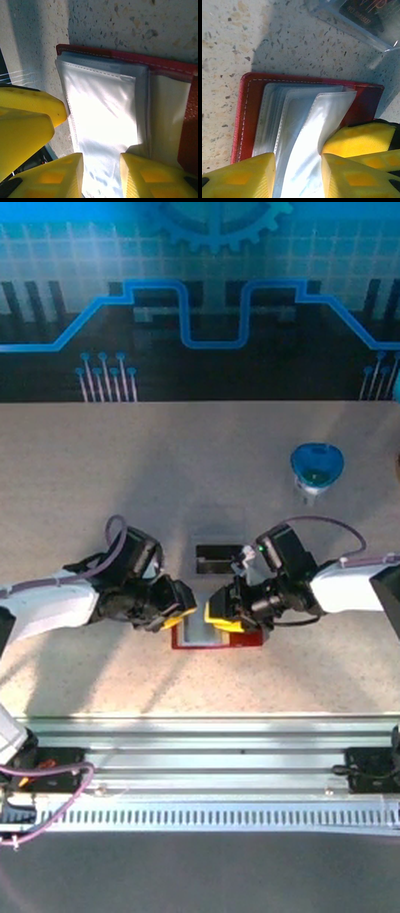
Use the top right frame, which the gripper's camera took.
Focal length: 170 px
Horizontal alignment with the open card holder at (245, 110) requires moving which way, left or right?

left

